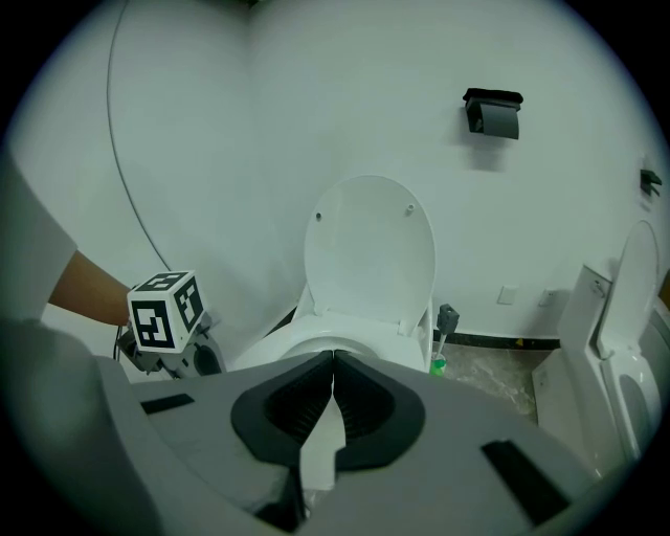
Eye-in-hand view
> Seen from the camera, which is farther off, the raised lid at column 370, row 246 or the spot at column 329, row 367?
the raised lid at column 370, row 246
